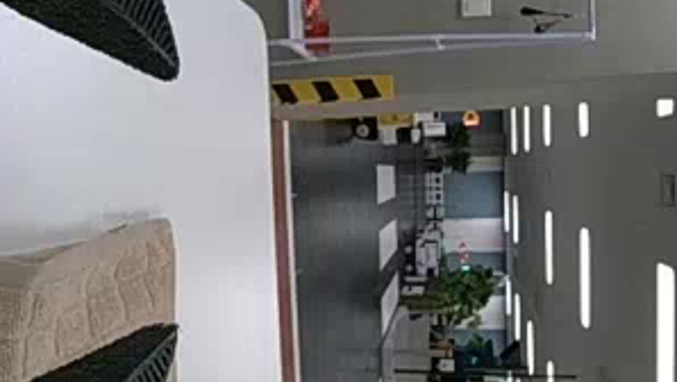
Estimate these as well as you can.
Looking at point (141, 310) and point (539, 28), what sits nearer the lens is point (141, 310).
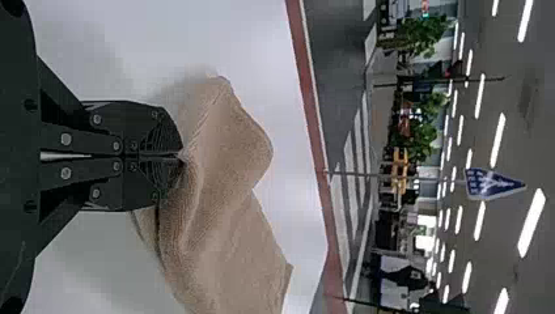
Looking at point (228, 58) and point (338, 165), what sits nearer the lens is point (228, 58).
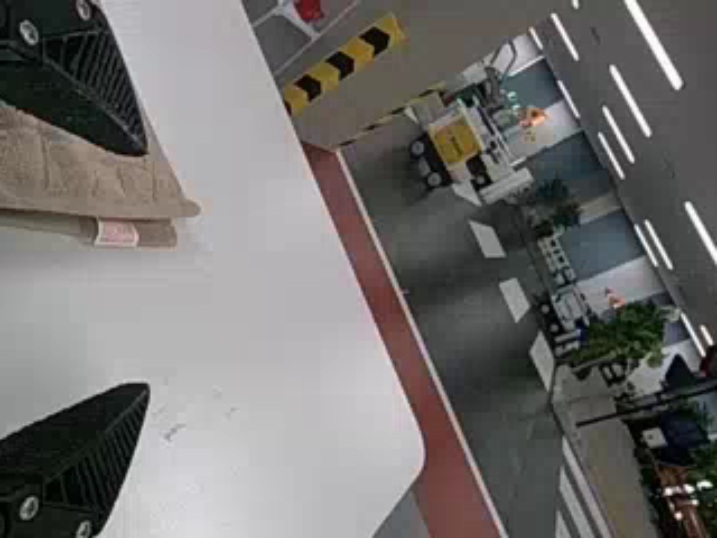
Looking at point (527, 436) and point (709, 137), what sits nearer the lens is point (527, 436).
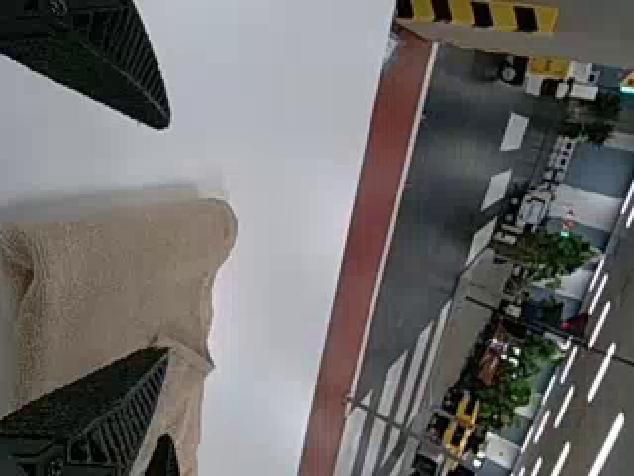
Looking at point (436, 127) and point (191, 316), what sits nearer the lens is point (191, 316).
